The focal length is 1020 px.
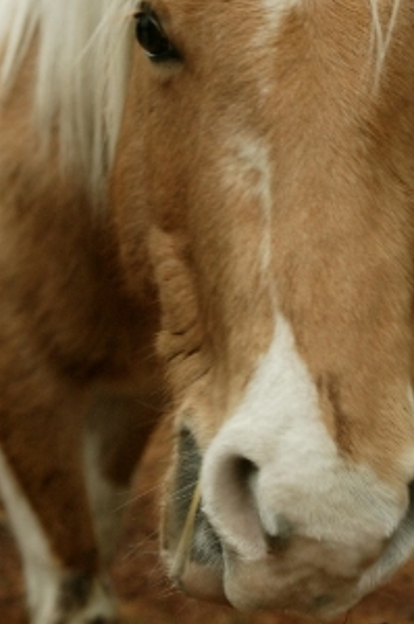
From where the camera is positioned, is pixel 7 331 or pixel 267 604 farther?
pixel 7 331

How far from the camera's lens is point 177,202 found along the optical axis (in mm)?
1536

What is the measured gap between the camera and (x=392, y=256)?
1298 millimetres

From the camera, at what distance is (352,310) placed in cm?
121

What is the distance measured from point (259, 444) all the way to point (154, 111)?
63 cm

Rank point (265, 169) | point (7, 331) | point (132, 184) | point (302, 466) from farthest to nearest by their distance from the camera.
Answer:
point (7, 331) → point (132, 184) → point (265, 169) → point (302, 466)

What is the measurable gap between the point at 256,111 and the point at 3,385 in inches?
40.9

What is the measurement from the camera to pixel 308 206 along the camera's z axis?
1258 mm

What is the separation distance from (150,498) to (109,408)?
4.15 feet

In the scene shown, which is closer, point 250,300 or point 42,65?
point 250,300

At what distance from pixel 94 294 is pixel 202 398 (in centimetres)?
69

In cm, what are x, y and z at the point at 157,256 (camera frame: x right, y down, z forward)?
(-8, -9, 162)

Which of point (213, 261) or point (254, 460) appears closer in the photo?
point (254, 460)

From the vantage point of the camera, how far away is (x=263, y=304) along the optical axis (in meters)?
1.24

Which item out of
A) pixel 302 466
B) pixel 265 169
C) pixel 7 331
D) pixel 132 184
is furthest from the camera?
pixel 7 331

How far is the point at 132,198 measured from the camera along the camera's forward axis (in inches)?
68.5

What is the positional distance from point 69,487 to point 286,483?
116cm

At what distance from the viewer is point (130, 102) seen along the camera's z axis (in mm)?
1709

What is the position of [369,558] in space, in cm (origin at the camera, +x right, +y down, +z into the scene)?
(18, 27, 116)

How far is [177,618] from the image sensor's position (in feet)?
10.6

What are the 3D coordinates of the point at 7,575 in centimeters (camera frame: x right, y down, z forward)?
(-70, 91, 364)

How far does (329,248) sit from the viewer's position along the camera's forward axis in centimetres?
124

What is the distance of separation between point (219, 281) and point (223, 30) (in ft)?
1.12
